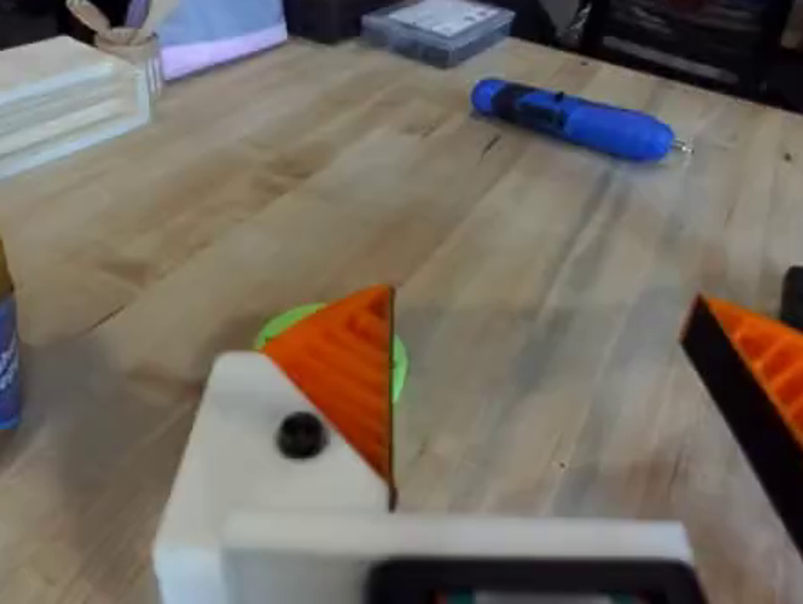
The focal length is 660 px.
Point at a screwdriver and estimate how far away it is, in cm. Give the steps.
Pixel: (620, 131)
Endpoints: (470, 97), (690, 148)
Size in the image = √((690 - 470)² + (148 - 97)²) = 226 px
Physical size ≈ 23.8 cm
Depth = focal length × physical size / size in the image = 660 × 23.8 / 226 = 69.5 cm
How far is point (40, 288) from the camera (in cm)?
42.7
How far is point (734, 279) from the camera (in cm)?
51.4
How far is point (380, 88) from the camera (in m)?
0.75
